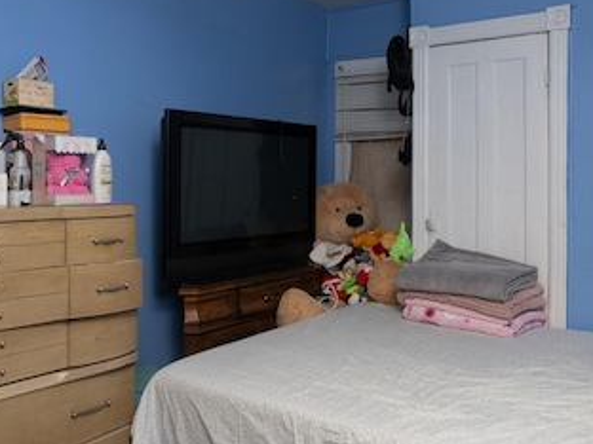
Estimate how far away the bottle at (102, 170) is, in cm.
237.0
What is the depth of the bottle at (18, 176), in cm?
214.4
